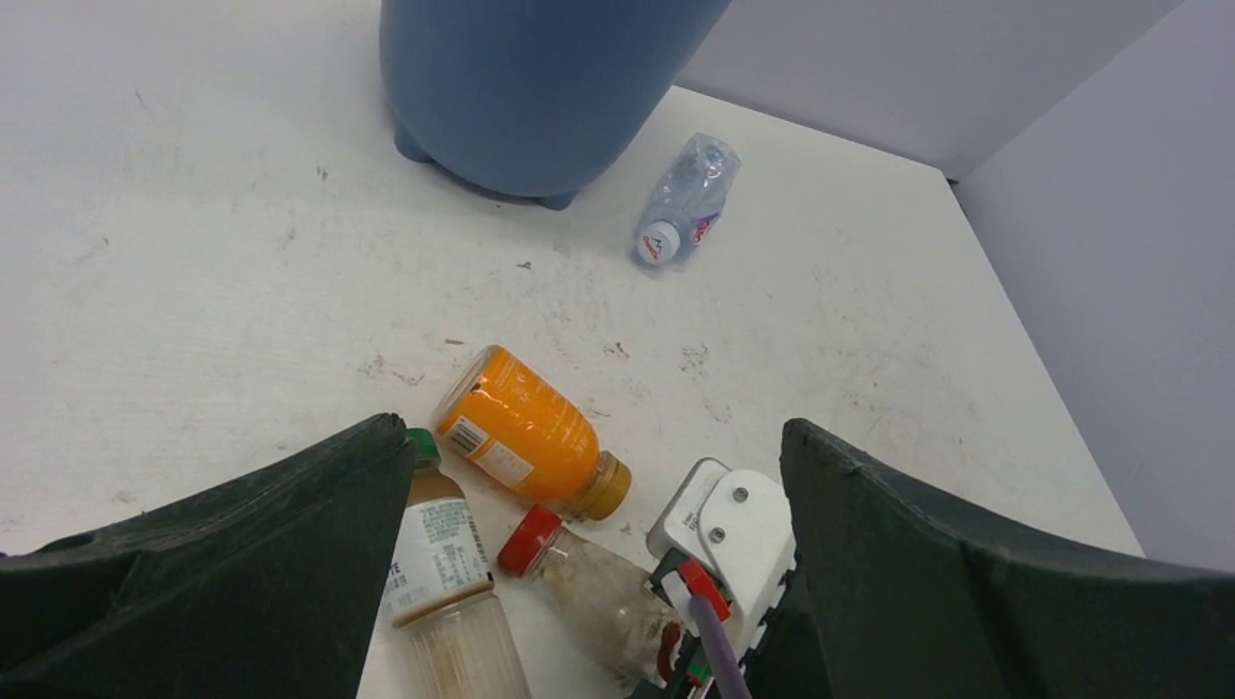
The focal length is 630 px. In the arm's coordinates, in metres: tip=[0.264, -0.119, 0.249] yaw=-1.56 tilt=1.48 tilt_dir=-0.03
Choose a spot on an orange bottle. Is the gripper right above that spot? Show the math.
Orange bottle: pixel (507, 421)
Where the gripper would land: (423, 596)
Offset right in the picture ≈ 0.026 m
Offset up in the picture ≈ 0.092 m
Picture right, in the arm's axes = (cos(yaw), sin(yaw)) = (cos(-1.56), sin(-1.56)) = (0.011, -1.000)
Picture up, in the arm's axes = (-sin(yaw), cos(yaw)) = (1.000, 0.011)
Move = offset right × picture right + offset up × picture up = 0.026 × (0.011, -1.000) + 0.092 × (1.000, 0.011) = (0.092, -0.025) m
Target = tip + move = (0.264, -0.119) + (0.092, -0.025) = (0.356, -0.144) m
Length of the move = √(0.092² + (-0.025)²) = 0.095 m
Lined up (within 0.02 m)? 0.095 ≥ 0.02, so no
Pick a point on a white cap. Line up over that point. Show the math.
White cap: pixel (657, 243)
Where the gripper would land: (423, 596)
Offset right in the picture ≈ 0.135 m
Offset up in the picture ≈ 0.289 m
Picture right, in the arm's axes = (cos(yaw), sin(yaw)) = (cos(-1.56), sin(-1.56)) = (0.011, -1.000)
Picture up, in the arm's axes = (-sin(yaw), cos(yaw)) = (1.000, 0.011)
Move = offset right × picture right + offset up × picture up = 0.135 × (0.011, -1.000) + 0.289 × (1.000, 0.011) = (0.290, -0.132) m
Target = tip + move = (0.264, -0.119) + (0.290, -0.132) = (0.554, -0.251) m
Length of the move = √(0.290² + (-0.132)²) = 0.319 m
Lined up already (within 0.02 m)? 0.319 ≥ 0.02, so no
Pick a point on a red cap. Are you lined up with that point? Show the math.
Red cap: pixel (525, 545)
Where the gripper would land: (423, 596)
Offset right in the picture ≈ 0.050 m
Offset up in the picture ≈ 0.034 m
Picture right, in the arm's axes = (cos(yaw), sin(yaw)) = (cos(-1.56), sin(-1.56)) = (0.011, -1.000)
Picture up, in the arm's axes = (-sin(yaw), cos(yaw)) = (1.000, 0.011)
Move = offset right × picture right + offset up × picture up = 0.050 × (0.011, -1.000) + 0.034 × (1.000, 0.011) = (0.035, -0.050) m
Target = tip + move = (0.264, -0.119) + (0.035, -0.050) = (0.299, -0.169) m
Length of the move = √(0.035² + (-0.050)²) = 0.061 m
Lined up (within 0.02 m)? 0.061 ≥ 0.02, so no
